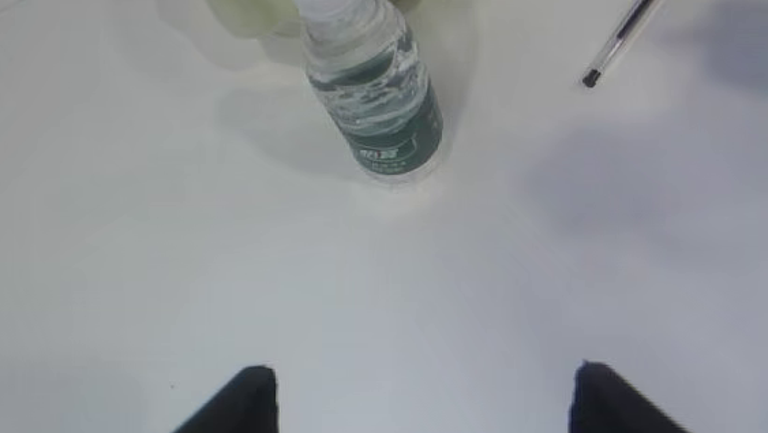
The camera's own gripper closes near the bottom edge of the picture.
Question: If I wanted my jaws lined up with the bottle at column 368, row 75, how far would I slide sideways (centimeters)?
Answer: From here, 2 cm to the left.

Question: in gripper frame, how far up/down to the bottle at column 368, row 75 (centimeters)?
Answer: Move 3 cm up.

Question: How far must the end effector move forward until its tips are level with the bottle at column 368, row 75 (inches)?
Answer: Roughly 9 in.

